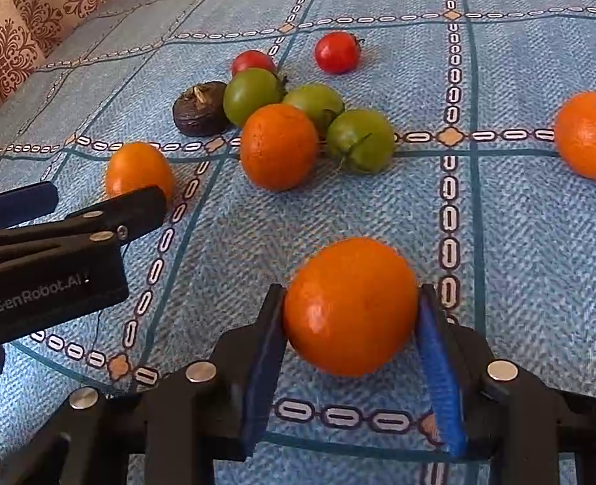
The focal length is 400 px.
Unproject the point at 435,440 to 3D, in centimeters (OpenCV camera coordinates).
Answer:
(4.0, 6.2, 10.8)

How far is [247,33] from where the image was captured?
28.9 cm

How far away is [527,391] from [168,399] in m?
0.071

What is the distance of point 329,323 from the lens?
10.4 centimetres

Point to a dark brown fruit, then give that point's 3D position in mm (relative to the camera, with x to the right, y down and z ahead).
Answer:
(201, 108), at (-55, -73, 210)

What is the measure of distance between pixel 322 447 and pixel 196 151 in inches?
6.60

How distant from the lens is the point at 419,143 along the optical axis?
0.178m

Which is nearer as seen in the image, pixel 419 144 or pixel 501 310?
pixel 501 310

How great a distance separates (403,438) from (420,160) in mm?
118

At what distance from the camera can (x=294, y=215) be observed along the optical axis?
17.4 centimetres

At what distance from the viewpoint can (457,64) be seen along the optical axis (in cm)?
19.9

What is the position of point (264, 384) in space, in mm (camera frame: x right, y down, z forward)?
(-8, 32, 87)

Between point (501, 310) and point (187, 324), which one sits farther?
point (187, 324)

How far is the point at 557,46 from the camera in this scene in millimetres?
188

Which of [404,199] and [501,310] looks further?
[404,199]

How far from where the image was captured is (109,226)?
13.1 cm

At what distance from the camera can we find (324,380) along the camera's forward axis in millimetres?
130

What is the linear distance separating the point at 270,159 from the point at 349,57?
9.9cm
